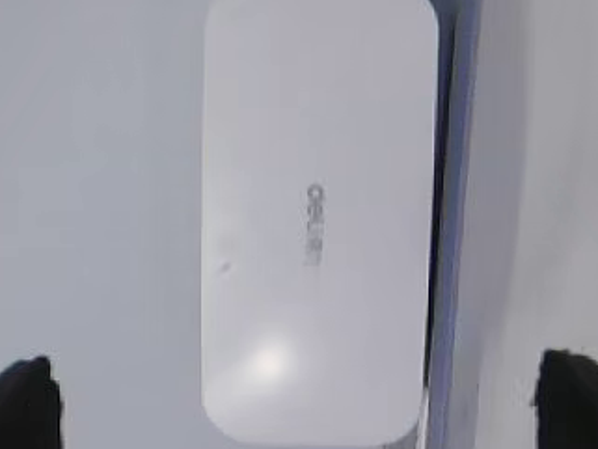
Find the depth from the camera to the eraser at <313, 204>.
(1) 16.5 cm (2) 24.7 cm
(2)
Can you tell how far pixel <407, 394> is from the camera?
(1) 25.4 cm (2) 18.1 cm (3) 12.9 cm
(1)
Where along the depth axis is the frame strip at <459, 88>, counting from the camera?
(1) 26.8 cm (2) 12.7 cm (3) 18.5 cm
(1)
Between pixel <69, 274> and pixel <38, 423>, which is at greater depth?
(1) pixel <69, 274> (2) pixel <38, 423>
(1)
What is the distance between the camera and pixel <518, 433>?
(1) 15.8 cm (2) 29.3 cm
(2)
